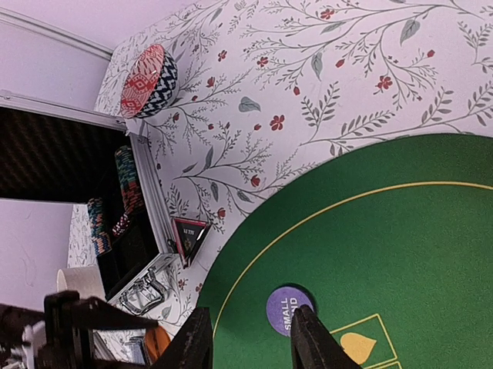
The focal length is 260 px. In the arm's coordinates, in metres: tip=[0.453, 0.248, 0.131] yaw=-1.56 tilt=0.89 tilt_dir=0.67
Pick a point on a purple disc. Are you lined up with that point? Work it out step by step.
Purple disc: pixel (285, 299)
Where the gripper would land, going straight down: (343, 274)
Error right in the image ~ -0.050 m
Error up in the image ~ -0.022 m
Image right, in the arm's axes = (cos(yaw), sin(yaw)) = (cos(-1.56), sin(-1.56)) = (0.011, -1.000)
Image up, in the arm's axes = (-sin(yaw), cos(yaw)) = (1.000, 0.011)
Move = error right * image right + error up * image up = -0.050 * (0.011, -1.000) + (-0.022) * (1.000, 0.011) = (-0.023, 0.050) m
Goal = tip + move = (0.453, 0.248) + (-0.023, 0.050) = (0.430, 0.298) m
Length of the move = sqrt((-0.023)**2 + 0.050**2) = 0.055 m
Lined up (within 0.02 m)? 0.055 >= 0.02, so no
